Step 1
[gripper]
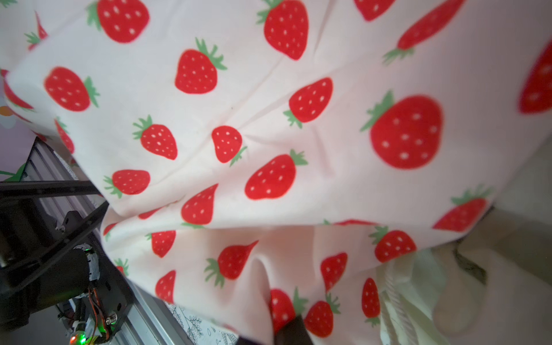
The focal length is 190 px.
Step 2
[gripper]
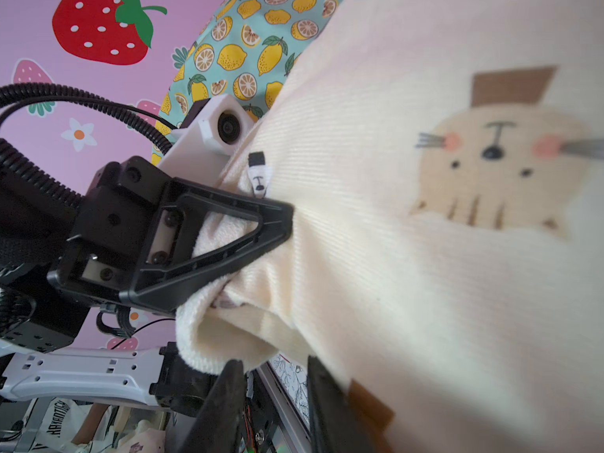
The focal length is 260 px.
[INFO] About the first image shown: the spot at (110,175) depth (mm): 114
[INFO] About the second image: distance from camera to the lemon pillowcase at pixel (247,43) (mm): 243
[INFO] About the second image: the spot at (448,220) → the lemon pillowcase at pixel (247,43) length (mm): 251
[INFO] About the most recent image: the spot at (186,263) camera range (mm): 115
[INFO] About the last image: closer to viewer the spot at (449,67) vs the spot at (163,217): spot at (449,67)
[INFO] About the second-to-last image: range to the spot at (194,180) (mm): 109
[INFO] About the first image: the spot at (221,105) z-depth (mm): 102
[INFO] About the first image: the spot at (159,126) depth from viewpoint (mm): 106
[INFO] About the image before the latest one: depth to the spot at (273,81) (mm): 93
